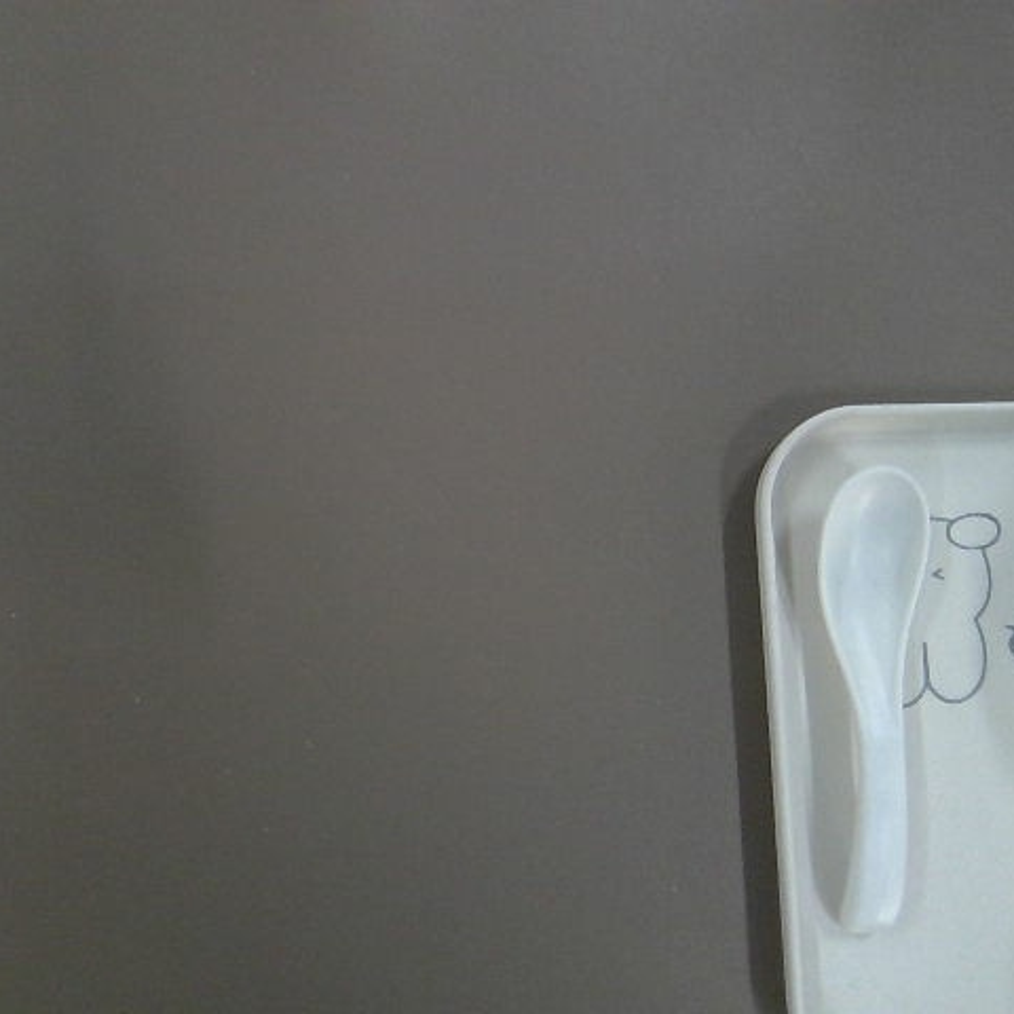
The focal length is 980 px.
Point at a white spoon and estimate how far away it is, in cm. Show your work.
Pixel: (877, 527)
Opposite edges: (847, 927), (879, 468)
Size in pixels = sqrt((879 - 847)^2 + (927 - 468)^2) = 460 px
Real size ≈ 14.4 cm
Depth = focal length * real size / size in pixels = 980 * 14.4 / 460 = 30.7 cm
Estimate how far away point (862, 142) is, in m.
0.339
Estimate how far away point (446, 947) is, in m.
0.304
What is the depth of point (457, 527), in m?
0.315
